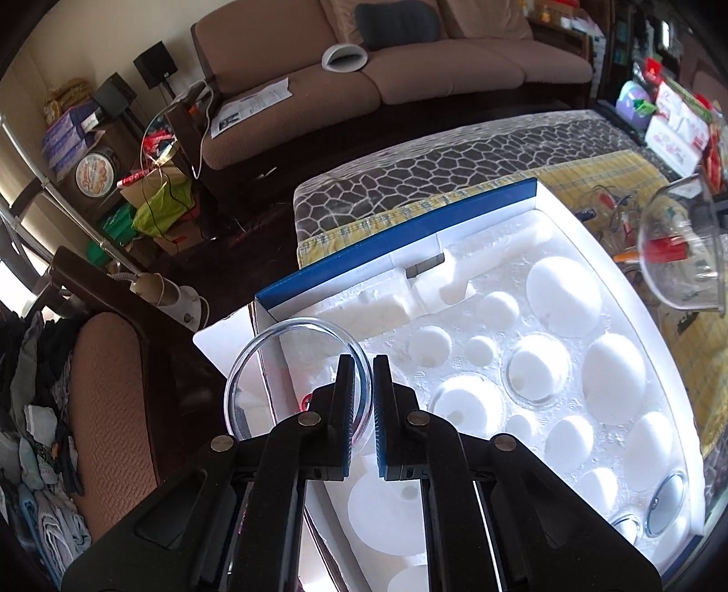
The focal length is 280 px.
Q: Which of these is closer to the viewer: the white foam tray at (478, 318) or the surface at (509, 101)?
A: the white foam tray at (478, 318)
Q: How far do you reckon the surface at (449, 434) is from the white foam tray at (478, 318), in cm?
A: approximately 12.7 centimeters
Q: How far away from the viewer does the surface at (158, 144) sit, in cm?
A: approximately 76.3 centimeters
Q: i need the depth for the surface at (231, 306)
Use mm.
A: approximately 841 millimeters
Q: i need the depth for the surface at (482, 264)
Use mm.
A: approximately 199 millimeters
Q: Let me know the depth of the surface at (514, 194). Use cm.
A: approximately 20.4 centimeters
